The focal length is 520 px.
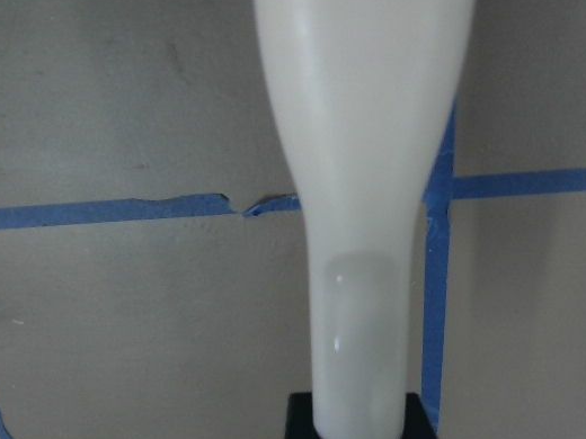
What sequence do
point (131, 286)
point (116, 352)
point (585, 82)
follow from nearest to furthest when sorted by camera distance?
point (585, 82) → point (131, 286) → point (116, 352)

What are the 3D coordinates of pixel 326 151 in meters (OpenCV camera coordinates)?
(0.007, -0.014, 0.109)

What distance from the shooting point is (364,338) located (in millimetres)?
118

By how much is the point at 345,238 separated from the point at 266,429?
206 millimetres

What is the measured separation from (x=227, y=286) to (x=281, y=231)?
3.9cm

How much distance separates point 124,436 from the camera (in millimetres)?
296

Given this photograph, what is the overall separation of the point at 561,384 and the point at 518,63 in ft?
0.543

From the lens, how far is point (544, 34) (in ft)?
0.566

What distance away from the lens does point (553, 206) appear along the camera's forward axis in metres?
0.204

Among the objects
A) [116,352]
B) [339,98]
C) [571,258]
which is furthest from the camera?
[116,352]

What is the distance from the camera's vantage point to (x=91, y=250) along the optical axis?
0.758 ft

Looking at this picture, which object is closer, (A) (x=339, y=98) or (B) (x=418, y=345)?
(A) (x=339, y=98)

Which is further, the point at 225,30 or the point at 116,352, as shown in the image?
the point at 116,352

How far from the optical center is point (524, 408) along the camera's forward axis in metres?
0.263

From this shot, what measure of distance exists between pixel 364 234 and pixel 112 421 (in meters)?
0.238

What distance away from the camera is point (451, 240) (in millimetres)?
215

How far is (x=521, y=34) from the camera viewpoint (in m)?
0.173

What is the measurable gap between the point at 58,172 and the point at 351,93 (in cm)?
15.2

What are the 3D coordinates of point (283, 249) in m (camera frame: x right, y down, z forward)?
(-0.004, 0.013, 0.224)

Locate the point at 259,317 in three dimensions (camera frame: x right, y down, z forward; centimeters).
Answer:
(-1.6, 4.6, 24.4)

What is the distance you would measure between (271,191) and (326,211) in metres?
0.098

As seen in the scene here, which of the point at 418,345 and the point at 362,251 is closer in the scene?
the point at 362,251

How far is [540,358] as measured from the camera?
0.803 ft
